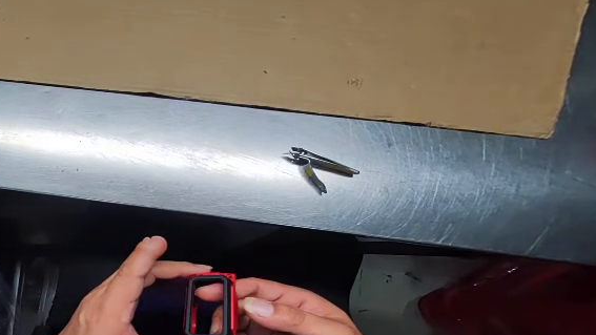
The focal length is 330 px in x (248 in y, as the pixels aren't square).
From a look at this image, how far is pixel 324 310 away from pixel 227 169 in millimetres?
163

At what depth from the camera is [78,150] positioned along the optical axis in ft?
0.847

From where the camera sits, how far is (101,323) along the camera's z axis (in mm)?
152

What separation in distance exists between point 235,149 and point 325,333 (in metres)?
0.197

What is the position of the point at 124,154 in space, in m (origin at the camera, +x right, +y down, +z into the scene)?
(-0.137, -0.023, 0.270)

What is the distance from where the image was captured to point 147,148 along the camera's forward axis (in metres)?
0.280

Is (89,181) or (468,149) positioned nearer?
(89,181)

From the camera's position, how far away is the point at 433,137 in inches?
14.33

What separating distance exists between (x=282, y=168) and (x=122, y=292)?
193 millimetres

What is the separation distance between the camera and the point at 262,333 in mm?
234

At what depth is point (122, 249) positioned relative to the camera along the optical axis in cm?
73.1

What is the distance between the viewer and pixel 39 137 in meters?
0.250

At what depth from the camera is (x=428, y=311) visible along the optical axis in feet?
3.840

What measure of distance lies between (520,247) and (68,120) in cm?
40.1

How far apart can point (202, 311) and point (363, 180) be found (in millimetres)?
198

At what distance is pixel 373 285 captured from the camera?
1.168m

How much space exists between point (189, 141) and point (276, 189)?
0.091m

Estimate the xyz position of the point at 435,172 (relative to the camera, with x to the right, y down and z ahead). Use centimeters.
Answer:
(10.3, 1.1, 35.6)

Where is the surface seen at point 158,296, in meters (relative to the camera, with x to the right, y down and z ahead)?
(-0.090, 0.120, 0.214)
